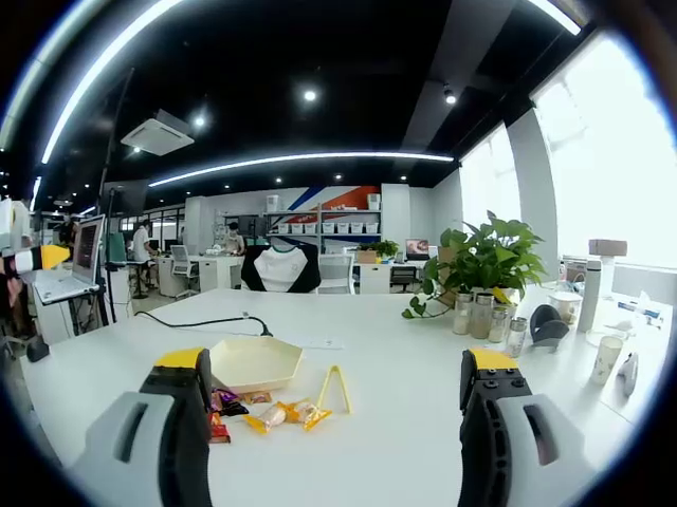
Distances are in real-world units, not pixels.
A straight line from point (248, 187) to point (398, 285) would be 429 cm long.
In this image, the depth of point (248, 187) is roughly 523 cm.
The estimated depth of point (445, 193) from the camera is 418 cm.
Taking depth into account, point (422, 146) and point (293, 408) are 395 cm apart.
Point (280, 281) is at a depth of 120 cm.
